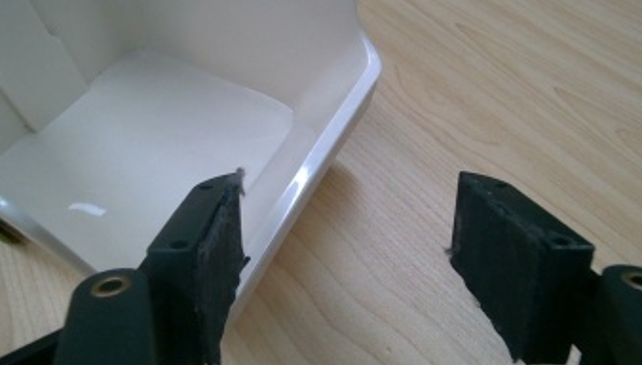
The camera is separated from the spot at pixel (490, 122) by 228mm.
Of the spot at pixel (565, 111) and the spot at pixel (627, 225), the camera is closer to the spot at pixel (627, 225).
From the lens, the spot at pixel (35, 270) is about 177mm away.
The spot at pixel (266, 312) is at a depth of 170mm.
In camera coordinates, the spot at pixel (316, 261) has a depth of 182mm.
